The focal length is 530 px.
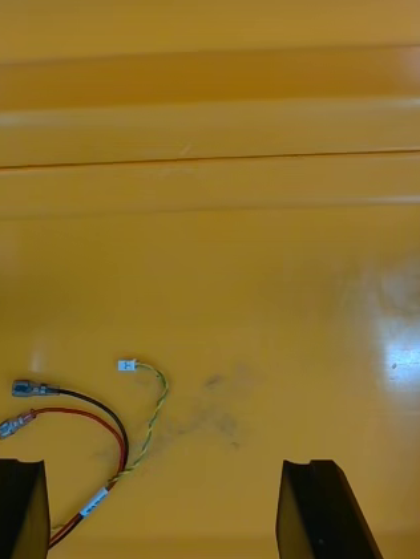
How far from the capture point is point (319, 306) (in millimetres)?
239

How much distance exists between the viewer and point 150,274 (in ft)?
0.74

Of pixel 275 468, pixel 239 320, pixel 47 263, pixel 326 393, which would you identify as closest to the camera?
pixel 47 263

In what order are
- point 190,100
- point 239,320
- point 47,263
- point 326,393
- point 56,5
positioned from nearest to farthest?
point 190,100
point 56,5
point 47,263
point 239,320
point 326,393

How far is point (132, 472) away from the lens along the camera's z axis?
0.938 feet

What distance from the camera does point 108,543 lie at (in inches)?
12.37

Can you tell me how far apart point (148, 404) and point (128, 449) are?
3.2 centimetres

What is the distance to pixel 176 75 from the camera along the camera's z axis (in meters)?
0.17

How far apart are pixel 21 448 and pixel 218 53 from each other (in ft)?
0.71

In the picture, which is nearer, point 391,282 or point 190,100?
point 190,100

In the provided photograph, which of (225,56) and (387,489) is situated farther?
(387,489)

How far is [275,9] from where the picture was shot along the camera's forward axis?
0.18 meters

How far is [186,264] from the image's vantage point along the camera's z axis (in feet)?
0.74

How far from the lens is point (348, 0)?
0.578 feet

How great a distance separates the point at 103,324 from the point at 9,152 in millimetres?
118

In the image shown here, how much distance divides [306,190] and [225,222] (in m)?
0.07

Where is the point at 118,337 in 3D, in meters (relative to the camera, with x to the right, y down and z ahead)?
(-0.042, 0.026, 0.241)

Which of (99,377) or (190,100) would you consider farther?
(99,377)

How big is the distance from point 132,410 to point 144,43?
0.17m

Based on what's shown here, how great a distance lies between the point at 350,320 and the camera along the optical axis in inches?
9.60

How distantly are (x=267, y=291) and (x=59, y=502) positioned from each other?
171 millimetres

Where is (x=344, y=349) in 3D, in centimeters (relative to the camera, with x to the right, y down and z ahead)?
(6.1, 3.2, 25.2)

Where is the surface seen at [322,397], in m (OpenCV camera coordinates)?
(0.054, 0.056, 0.266)
